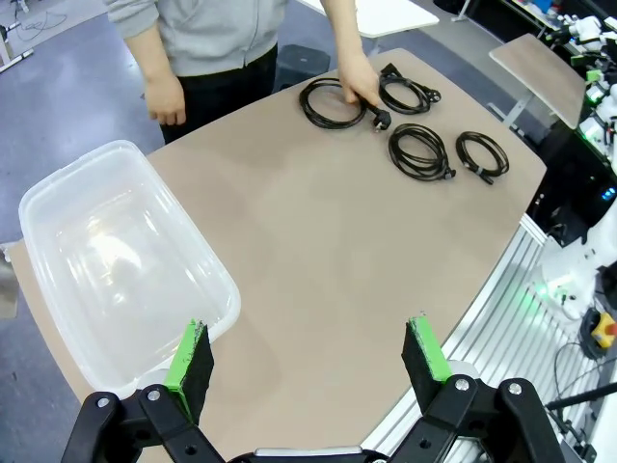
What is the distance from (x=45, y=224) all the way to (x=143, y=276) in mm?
185

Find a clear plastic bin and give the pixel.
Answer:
(117, 261)

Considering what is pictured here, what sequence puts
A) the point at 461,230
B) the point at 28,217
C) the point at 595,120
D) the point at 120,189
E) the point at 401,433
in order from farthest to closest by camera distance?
the point at 595,120 → the point at 461,230 → the point at 401,433 → the point at 120,189 → the point at 28,217

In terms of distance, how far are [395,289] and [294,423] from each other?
0.888 feet

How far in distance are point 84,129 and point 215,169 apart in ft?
5.375

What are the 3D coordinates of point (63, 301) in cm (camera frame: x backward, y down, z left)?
(-36.5, 8.1, 31.1)

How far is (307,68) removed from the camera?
62.92 inches

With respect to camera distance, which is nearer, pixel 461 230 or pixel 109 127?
pixel 461 230

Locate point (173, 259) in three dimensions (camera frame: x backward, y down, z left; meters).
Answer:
(-0.506, 0.033, 0.204)

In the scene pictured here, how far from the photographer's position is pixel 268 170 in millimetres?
634

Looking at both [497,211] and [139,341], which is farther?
[497,211]

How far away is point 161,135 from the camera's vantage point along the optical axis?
1.769 meters

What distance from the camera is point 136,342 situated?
1.419ft

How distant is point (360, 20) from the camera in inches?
42.04

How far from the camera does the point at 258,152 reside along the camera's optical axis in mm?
650

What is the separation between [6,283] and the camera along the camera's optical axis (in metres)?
1.192

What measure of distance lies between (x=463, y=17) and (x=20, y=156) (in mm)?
4589

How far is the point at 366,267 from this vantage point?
1.892 ft
